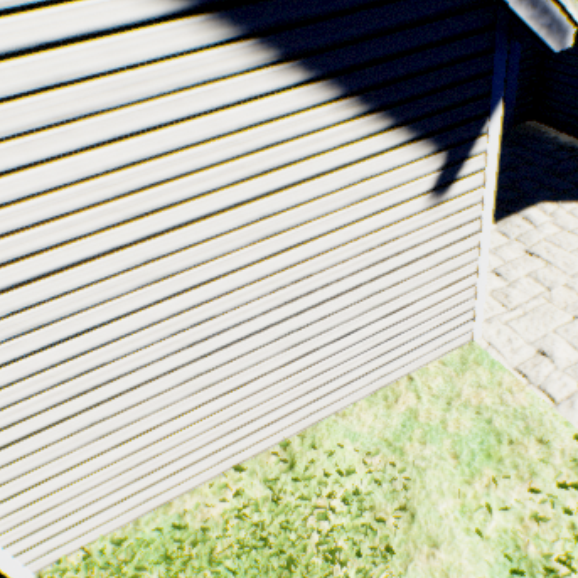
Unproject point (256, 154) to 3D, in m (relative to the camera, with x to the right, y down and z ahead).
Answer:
(-0.19, -0.91, 3.84)

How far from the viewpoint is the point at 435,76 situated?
4.13 m

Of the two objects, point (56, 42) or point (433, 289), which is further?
point (433, 289)

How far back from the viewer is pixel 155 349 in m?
4.29

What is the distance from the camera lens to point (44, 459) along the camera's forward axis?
4354 millimetres

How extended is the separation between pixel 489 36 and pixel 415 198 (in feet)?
4.37

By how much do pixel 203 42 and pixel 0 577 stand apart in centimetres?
480

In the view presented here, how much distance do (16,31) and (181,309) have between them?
195 cm

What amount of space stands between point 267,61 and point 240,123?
0.41 m

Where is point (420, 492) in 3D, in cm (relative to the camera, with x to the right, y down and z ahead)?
(123, 191, 477)

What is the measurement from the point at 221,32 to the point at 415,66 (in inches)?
57.9

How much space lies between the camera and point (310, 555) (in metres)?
4.49

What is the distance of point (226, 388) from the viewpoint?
481cm

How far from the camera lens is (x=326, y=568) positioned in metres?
4.39

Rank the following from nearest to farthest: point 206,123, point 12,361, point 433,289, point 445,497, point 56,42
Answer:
point 56,42 < point 206,123 < point 12,361 < point 445,497 < point 433,289

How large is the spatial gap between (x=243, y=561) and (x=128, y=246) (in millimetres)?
2856

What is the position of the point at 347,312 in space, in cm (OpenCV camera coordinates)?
(57, 23, 499)

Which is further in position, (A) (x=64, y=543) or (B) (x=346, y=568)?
(A) (x=64, y=543)

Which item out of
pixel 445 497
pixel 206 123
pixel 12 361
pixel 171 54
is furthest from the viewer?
pixel 445 497

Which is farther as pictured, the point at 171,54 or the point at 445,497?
the point at 445,497

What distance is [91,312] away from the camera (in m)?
3.91

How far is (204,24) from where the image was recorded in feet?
10.9

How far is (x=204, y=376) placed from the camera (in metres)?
4.64
